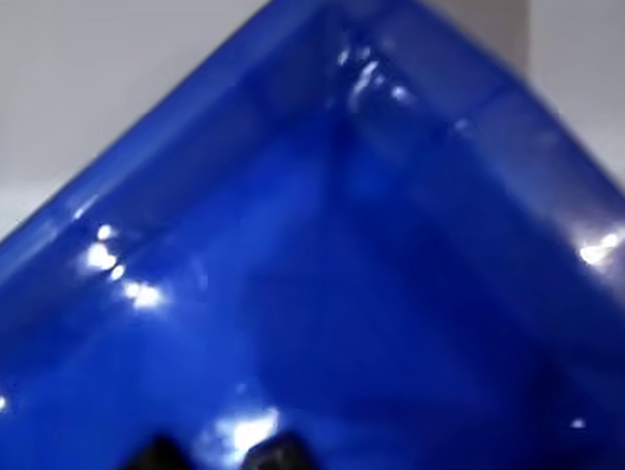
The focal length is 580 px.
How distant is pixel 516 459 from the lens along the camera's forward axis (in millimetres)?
158

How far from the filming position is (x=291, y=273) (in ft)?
0.532

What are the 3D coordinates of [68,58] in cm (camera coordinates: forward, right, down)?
(17.1, -7.3, -5.4)

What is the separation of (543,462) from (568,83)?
0.097 m

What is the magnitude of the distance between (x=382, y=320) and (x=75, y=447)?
9.9 centimetres

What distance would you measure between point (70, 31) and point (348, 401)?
0.445 ft

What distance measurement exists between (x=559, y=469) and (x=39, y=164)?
0.165 meters

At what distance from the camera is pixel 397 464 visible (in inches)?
6.31

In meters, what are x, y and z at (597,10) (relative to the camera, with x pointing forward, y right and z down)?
(0.164, 0.072, -0.057)

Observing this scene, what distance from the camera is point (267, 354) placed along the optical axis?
0.163m

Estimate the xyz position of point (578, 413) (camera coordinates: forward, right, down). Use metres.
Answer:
(0.149, 0.063, 0.043)

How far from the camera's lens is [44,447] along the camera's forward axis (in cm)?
16.8

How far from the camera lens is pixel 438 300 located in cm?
15.8

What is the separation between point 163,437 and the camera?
16.5cm

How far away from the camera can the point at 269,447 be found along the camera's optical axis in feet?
0.531

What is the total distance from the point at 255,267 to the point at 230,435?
0.048 meters

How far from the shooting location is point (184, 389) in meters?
0.164

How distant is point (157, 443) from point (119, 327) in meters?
0.035
